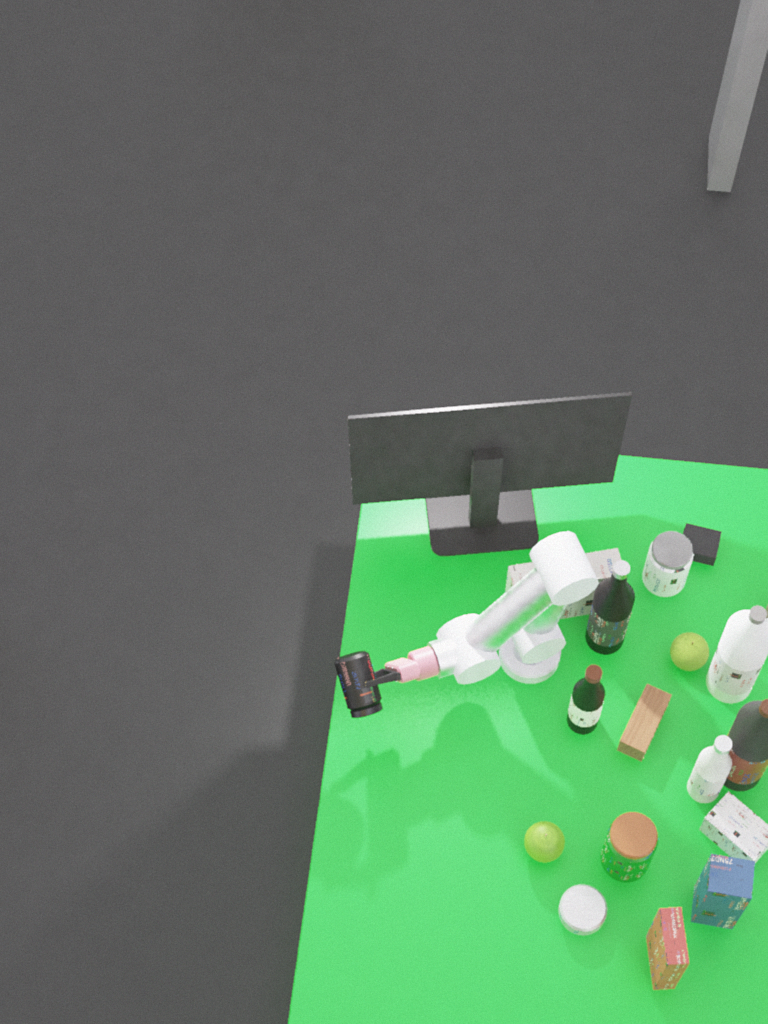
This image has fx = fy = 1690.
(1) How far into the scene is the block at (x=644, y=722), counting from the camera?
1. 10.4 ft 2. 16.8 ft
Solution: 1.
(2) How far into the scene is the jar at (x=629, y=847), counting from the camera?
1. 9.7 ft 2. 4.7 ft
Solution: 1.
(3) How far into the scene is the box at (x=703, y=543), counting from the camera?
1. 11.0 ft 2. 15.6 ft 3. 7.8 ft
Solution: 1.
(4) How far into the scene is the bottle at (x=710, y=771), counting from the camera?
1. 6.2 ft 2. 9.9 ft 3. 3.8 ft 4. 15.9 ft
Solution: 2.
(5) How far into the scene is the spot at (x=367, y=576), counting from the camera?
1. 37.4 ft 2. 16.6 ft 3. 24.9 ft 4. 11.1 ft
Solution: 4.
